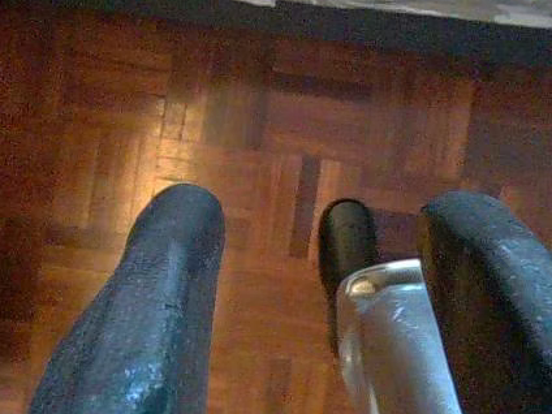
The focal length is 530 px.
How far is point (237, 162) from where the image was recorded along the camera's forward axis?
2.160ft

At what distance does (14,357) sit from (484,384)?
0.72 m

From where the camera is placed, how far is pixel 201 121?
655 mm

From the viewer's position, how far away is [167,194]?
9.5 centimetres

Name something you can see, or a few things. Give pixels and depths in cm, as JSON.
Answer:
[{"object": "parquet floor", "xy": [254, 107], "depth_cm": 65.4}]

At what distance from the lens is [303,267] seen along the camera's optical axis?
66.8cm

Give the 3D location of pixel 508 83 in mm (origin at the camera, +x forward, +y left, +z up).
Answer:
(647, -293, 156)

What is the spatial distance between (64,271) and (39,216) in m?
0.08

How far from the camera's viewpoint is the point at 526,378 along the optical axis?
6.3 cm

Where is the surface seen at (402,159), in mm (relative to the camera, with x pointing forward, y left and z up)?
(655, -159, 60)

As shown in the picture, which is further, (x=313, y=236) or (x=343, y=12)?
(x=313, y=236)

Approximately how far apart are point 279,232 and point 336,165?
111mm

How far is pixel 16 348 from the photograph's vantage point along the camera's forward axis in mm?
676

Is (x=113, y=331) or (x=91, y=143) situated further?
(x=91, y=143)

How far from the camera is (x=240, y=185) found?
0.66 meters

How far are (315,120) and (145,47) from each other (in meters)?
0.23

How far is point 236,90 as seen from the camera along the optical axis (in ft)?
2.13
